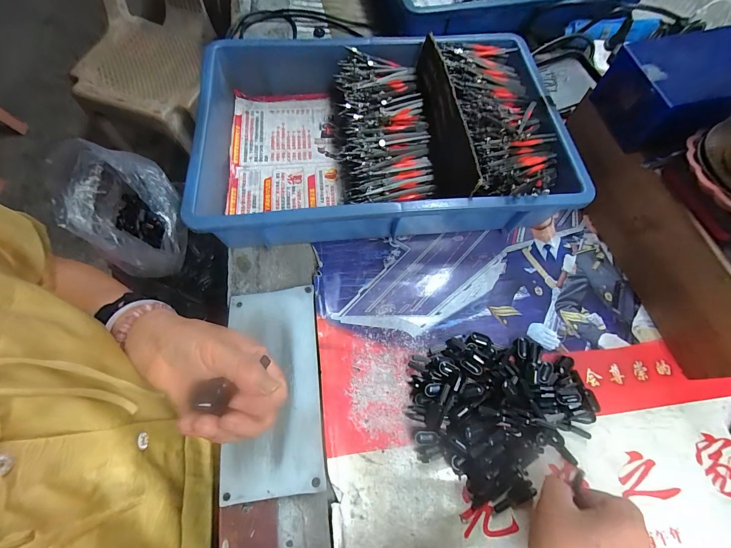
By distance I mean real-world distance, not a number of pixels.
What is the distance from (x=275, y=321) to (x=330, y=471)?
0.156 m

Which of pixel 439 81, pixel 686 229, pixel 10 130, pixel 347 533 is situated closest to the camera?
pixel 347 533

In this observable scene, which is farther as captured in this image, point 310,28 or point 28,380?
point 310,28

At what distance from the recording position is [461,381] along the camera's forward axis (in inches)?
12.10

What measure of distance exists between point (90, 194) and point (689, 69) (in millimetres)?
728

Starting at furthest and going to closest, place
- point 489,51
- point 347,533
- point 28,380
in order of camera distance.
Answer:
point 489,51 > point 347,533 > point 28,380

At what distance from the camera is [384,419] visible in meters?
0.319

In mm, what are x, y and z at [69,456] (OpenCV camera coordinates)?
(-192, 118, 205)

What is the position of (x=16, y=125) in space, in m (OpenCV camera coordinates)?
(-1.414, -0.604, 1.283)

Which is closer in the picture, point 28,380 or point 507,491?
point 28,380

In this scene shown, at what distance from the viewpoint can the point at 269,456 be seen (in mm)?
295

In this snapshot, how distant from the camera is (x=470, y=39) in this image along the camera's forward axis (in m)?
0.445

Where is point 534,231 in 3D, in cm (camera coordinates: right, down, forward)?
(22.0, -5.6, 41.3)

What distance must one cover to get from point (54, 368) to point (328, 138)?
388 mm

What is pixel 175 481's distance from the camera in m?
0.270

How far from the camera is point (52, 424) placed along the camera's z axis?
0.202 metres

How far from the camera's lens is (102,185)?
47.1 centimetres

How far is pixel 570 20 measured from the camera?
1.691 feet

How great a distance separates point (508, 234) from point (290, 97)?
1.237ft

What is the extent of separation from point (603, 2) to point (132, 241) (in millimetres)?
803

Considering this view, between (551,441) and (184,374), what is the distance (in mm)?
338

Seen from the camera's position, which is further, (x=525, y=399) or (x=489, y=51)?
(x=489, y=51)

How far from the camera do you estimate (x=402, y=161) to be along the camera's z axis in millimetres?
387
